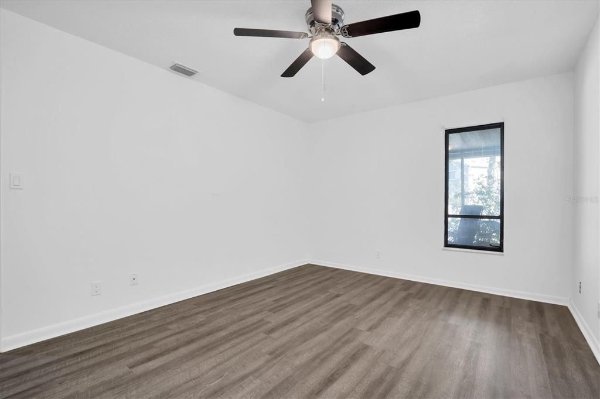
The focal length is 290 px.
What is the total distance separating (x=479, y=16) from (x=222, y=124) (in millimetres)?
3159

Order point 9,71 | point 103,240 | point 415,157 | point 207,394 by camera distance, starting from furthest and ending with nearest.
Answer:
point 415,157 → point 103,240 → point 9,71 → point 207,394

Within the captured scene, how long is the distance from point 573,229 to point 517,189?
0.71 m

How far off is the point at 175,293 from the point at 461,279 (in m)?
3.82

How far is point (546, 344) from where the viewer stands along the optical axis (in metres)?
2.47

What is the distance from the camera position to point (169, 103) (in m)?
3.53

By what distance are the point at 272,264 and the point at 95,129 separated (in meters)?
3.14

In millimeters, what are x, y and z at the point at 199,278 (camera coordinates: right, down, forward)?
(-1313, 1038, 3834)

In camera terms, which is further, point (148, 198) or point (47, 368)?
point (148, 198)

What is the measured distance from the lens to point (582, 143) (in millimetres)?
2971

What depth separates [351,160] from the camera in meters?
5.25

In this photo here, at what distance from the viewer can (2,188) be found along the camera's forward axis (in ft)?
7.81

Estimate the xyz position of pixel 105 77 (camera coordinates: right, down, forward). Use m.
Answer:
(-1.97, -1.24, 2.98)

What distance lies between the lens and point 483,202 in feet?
13.3

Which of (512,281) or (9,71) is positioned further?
(512,281)

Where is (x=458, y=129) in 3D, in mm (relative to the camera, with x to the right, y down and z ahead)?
(2277, -1006, 4215)

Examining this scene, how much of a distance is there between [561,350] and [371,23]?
9.69ft

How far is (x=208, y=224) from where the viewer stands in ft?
13.0

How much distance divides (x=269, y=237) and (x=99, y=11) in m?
3.52

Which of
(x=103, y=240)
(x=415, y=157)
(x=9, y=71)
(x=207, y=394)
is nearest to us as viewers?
(x=207, y=394)

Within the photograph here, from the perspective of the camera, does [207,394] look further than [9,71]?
No

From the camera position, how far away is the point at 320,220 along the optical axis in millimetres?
5664

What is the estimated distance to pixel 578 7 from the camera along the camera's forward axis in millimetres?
2305
